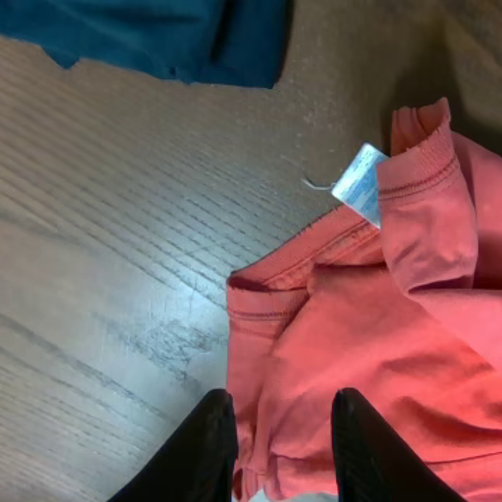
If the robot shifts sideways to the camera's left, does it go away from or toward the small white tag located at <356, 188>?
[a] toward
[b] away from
b

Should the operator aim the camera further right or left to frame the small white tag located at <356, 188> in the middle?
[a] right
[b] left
a

